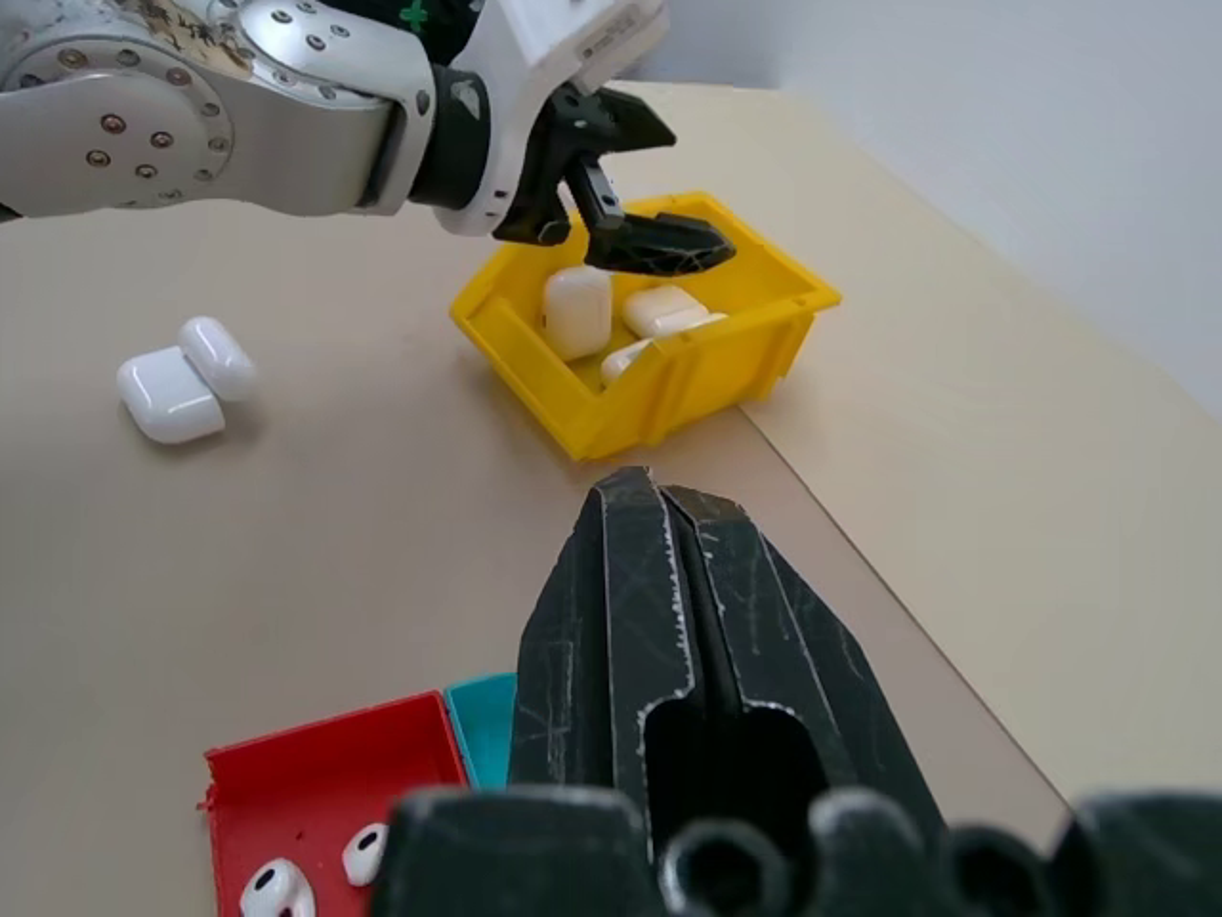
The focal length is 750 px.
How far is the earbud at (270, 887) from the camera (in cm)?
20.2
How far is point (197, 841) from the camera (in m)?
0.228
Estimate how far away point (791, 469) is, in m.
0.416
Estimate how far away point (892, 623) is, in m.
0.356
